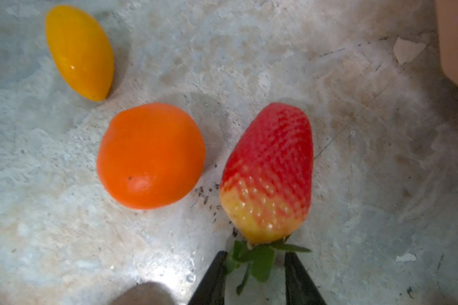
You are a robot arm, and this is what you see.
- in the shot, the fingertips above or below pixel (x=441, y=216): Below.
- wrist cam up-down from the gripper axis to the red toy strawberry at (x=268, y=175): 5 centimetres up.
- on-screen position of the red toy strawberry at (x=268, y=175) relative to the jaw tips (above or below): Above.
